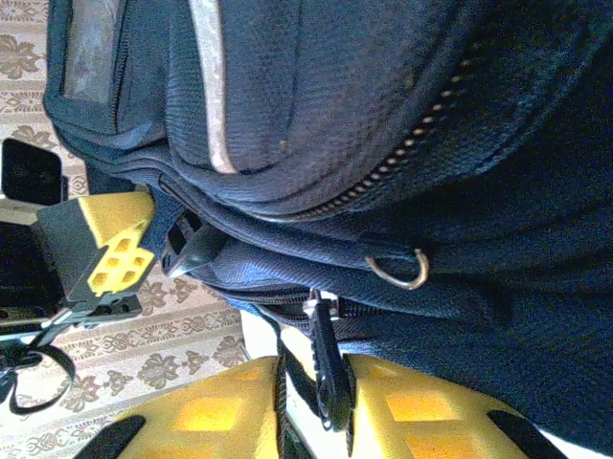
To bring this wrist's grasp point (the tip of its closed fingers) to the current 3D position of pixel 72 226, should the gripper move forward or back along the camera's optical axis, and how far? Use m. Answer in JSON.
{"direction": "forward", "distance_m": 0.113}

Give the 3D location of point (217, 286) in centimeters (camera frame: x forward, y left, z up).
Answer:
(15.2, 3.7, -2.3)

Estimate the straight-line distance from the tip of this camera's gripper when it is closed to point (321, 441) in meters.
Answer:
0.307

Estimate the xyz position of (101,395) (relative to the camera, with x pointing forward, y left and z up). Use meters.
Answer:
(0.653, 0.368, -0.294)

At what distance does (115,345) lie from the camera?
66.0 cm

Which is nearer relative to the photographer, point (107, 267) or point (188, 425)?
point (188, 425)

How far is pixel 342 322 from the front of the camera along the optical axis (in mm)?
111

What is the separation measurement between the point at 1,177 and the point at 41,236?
0.194ft

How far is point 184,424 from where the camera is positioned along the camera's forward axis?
0.208 ft

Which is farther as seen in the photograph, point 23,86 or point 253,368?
point 23,86

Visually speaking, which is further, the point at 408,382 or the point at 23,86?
the point at 23,86

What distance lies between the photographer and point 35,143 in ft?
1.990

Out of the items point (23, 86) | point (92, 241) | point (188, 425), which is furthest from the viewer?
point (23, 86)

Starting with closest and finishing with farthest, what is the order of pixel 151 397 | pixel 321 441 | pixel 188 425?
pixel 188 425 < pixel 321 441 < pixel 151 397

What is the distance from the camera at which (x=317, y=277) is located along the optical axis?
10.1 centimetres

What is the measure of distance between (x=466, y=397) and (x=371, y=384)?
0.017 meters

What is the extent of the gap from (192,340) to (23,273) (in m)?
0.537

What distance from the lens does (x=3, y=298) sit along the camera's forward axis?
19.8 centimetres

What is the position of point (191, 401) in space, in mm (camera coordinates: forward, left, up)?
(69, 22, -32)

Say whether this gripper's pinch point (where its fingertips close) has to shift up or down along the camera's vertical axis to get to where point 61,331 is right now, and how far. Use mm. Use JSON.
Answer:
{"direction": "down", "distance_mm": 29}

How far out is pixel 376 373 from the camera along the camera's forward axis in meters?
0.078

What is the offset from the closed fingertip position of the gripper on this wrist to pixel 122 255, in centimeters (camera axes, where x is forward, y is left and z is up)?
(12.7, 11.2, 2.0)

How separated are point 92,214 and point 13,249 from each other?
0.174ft

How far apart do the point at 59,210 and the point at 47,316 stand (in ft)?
0.196

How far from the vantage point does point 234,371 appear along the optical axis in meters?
0.081

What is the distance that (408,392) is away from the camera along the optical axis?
0.071m

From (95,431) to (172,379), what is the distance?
15.0cm
